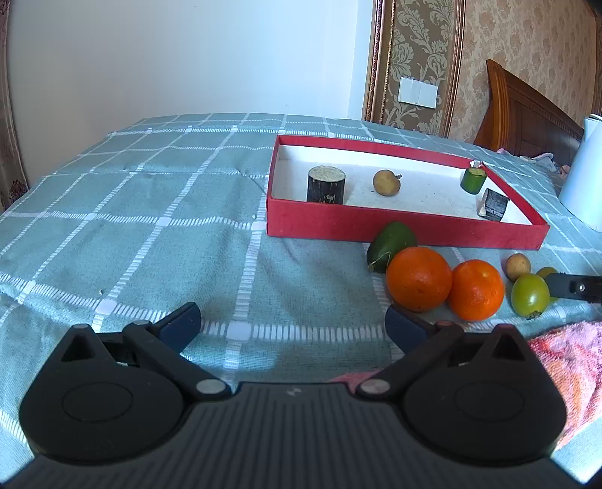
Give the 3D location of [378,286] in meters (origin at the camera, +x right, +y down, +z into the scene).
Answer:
(0.058, 0.034, 0.186)

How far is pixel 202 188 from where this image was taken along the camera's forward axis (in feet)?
0.944

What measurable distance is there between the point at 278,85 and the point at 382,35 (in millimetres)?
375

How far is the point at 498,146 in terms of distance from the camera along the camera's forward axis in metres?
0.911

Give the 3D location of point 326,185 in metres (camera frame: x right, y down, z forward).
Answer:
(0.028, -0.045, 0.237)

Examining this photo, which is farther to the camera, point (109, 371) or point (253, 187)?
point (253, 187)

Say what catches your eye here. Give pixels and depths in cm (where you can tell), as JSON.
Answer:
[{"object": "red tray", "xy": [338, 225], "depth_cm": 21.3}, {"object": "green tomato", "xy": [529, 294], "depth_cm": 15.2}, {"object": "green checked tablecloth", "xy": [151, 226], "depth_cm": 22.6}, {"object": "pink towel", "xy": [564, 361]}]

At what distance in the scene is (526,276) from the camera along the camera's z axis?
0.162 metres

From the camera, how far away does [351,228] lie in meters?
0.215

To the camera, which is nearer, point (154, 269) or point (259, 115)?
point (154, 269)

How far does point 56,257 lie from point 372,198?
1.035 feet

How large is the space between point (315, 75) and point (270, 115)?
317 mm

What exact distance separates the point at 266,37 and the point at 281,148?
0.599 meters

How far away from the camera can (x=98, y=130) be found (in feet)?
2.329

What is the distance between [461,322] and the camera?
157mm

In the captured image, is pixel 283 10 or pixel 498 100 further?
pixel 498 100

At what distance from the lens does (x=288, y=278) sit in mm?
187

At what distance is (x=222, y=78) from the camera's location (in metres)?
0.742
